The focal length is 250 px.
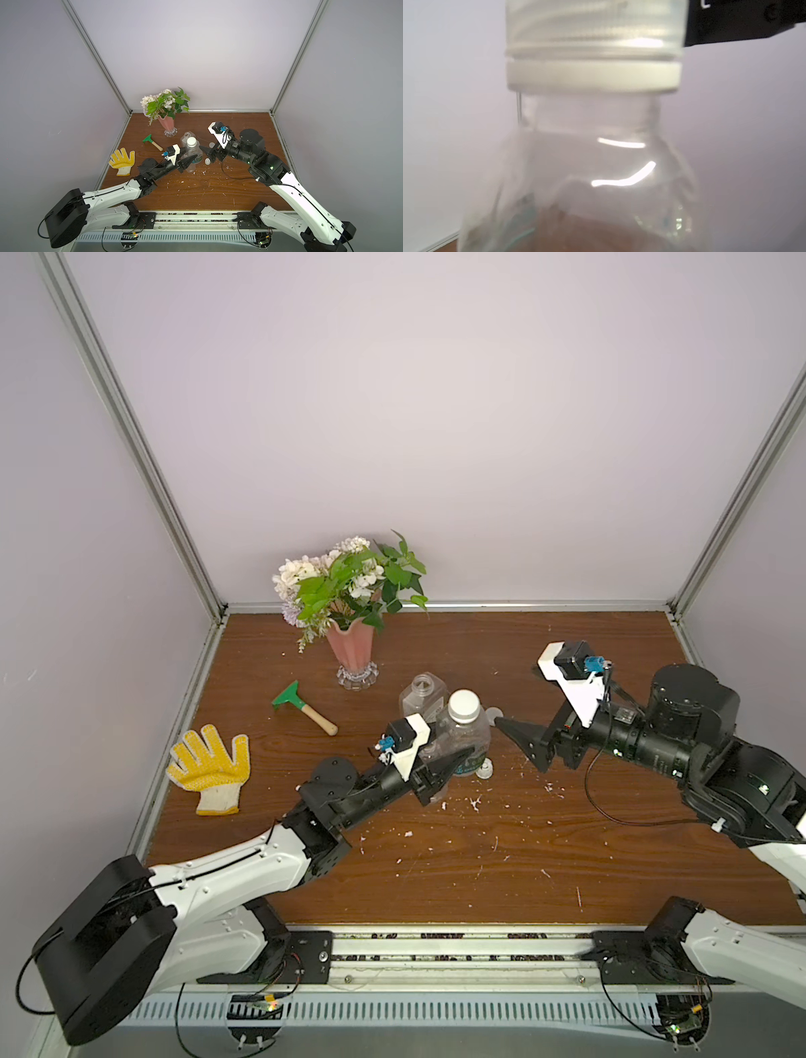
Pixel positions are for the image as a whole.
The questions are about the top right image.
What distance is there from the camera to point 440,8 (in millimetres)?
536

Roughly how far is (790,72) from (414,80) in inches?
28.60

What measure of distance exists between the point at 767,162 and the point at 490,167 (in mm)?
649

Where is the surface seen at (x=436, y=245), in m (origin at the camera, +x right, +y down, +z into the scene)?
(-0.410, 0.270, 0.524)

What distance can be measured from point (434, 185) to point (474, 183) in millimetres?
112

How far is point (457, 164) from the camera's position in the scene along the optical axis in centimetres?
58.3

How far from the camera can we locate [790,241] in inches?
22.53

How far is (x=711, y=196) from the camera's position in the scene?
0.61 metres

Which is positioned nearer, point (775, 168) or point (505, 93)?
point (775, 168)

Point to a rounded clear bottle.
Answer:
(585, 236)

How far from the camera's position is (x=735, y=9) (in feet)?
0.58

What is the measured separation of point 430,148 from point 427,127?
45 millimetres

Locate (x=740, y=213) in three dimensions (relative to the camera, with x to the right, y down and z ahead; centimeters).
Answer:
(29.3, 18.5, 59.6)

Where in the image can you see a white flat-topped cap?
(596, 29)

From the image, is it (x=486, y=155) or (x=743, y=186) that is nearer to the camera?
(x=743, y=186)

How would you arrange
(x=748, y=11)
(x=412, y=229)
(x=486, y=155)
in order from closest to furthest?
(x=748, y=11) → (x=412, y=229) → (x=486, y=155)

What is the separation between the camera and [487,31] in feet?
2.13

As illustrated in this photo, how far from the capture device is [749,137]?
576 mm

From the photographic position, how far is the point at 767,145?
0.57 metres
